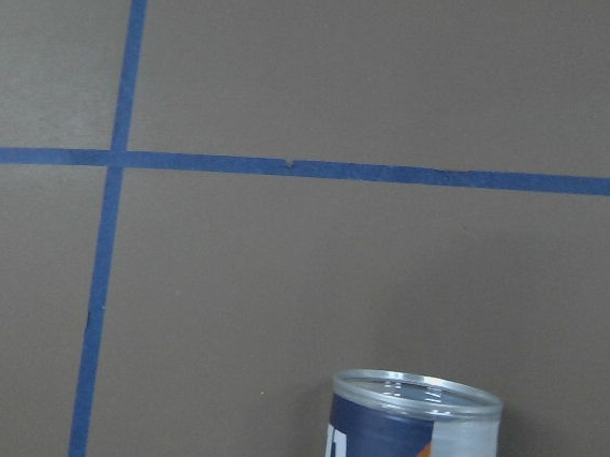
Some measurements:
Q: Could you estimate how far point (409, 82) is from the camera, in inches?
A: 11.5
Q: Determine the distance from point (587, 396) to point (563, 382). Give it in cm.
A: 1.4
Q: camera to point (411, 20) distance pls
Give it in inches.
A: 11.7
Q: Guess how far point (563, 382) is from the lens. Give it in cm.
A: 26.2
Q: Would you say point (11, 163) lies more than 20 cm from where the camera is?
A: yes
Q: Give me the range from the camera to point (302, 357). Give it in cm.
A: 27.4
